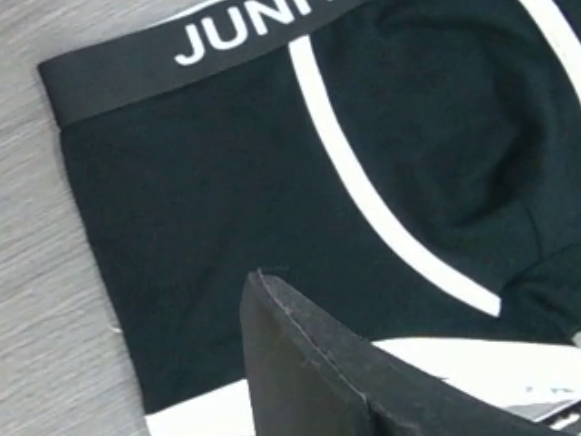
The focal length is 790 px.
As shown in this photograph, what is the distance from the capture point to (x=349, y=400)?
3.43 inches

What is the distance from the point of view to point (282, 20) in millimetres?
358

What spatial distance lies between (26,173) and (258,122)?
0.11m

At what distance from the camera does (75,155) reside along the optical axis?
34.1cm

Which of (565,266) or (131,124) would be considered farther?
(565,266)

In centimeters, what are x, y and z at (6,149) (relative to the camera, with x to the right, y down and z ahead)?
(-12.8, -3.1, 33.7)

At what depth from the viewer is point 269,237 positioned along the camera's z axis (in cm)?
35.9

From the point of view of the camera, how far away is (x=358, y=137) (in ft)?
1.20

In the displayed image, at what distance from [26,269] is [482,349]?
0.20 m

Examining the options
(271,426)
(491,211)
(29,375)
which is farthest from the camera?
(491,211)

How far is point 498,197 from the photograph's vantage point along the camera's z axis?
37.4 centimetres

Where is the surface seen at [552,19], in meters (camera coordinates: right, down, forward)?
(0.113, -0.088, 0.377)

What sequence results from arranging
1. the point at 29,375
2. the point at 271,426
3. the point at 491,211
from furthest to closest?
the point at 491,211 → the point at 29,375 → the point at 271,426

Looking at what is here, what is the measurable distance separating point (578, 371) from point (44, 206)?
0.24 metres

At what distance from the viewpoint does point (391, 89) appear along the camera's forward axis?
0.37 metres

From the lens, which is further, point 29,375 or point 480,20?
point 480,20

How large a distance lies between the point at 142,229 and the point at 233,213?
0.04 metres

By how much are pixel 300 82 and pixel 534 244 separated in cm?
12.4

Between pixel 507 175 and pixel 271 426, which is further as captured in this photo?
pixel 507 175

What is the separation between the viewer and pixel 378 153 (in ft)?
1.21

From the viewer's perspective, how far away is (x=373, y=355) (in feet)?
0.34

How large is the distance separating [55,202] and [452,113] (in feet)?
0.60

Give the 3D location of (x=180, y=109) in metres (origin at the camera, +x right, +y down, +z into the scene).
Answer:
(-0.049, -0.048, 0.350)
